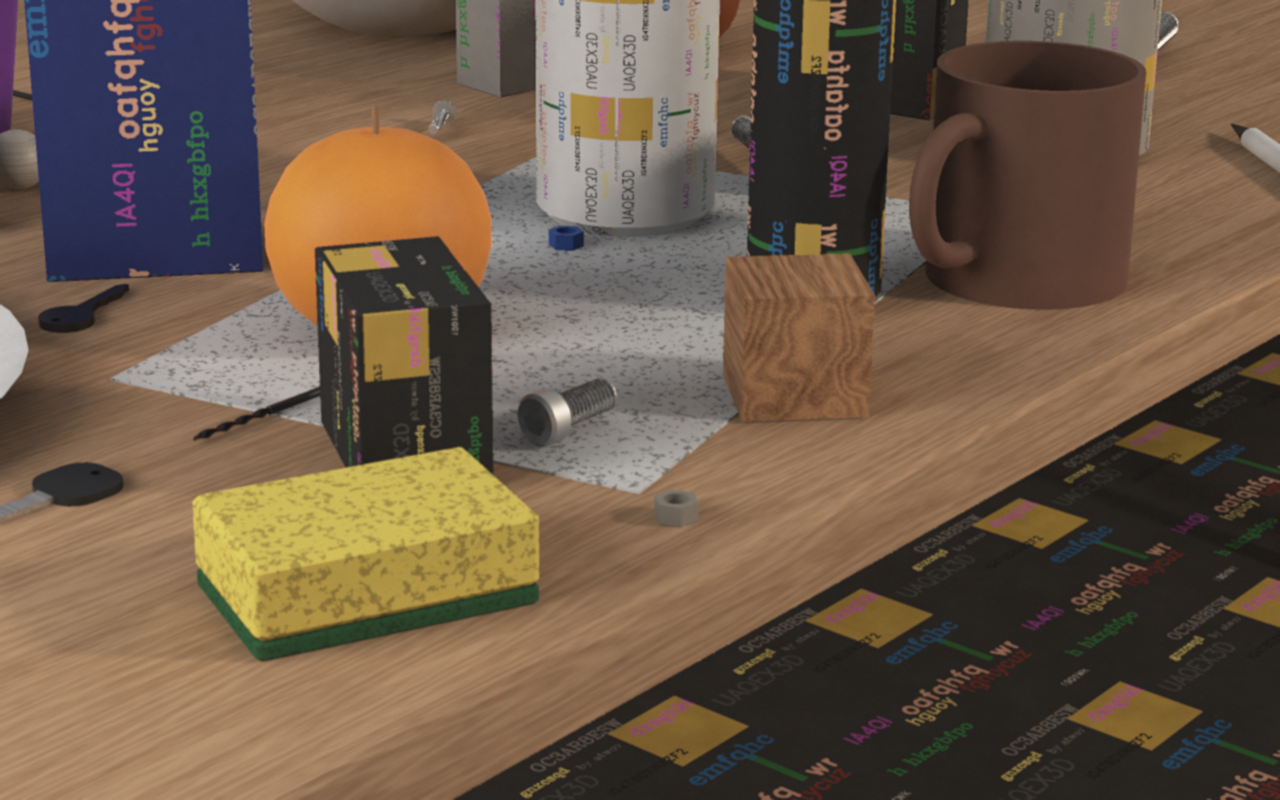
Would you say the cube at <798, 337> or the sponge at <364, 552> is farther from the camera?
The cube.

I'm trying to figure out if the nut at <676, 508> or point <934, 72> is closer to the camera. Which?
The nut at <676, 508>.

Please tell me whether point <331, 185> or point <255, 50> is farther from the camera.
Point <255, 50>.

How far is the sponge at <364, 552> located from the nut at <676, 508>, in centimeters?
Approximately 12.1 cm.

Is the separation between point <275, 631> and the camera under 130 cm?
Yep.

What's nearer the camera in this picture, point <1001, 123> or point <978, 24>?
Point <1001, 123>.

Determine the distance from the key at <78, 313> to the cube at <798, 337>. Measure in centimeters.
Approximately 28.4 cm.

